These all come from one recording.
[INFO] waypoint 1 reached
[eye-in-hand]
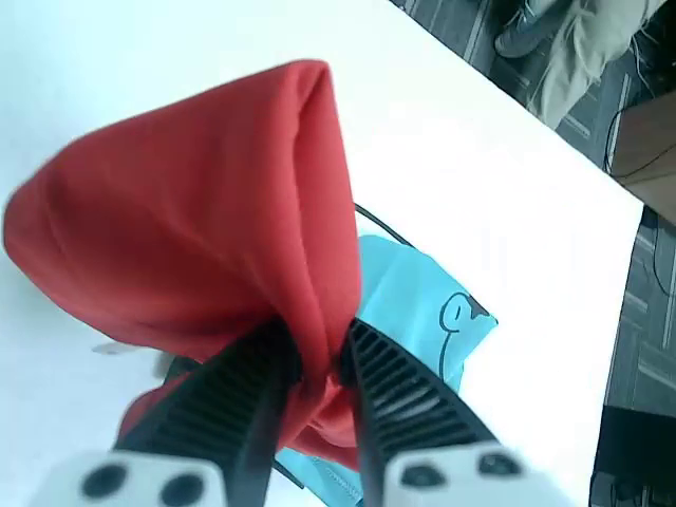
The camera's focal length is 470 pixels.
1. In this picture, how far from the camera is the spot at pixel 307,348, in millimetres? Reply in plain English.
121 millimeters from the camera.
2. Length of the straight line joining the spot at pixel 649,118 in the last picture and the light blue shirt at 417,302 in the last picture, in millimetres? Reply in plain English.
Close to 1493 millimeters.
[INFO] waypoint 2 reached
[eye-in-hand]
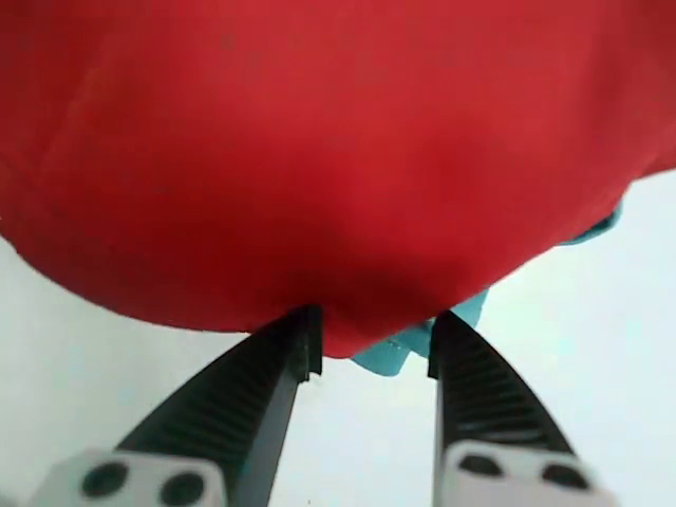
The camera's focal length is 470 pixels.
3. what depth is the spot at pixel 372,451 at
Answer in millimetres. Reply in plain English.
About 226 millimeters from the camera.
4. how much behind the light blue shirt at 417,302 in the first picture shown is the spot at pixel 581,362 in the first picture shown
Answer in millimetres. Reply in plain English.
Close to 163 millimeters.
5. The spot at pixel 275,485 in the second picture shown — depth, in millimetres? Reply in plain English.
It's roughly 230 millimeters from the lens.
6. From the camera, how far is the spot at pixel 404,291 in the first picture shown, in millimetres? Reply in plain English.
Its depth is about 294 millimeters.
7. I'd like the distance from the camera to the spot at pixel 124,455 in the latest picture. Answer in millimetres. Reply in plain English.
Roughly 76 millimeters.
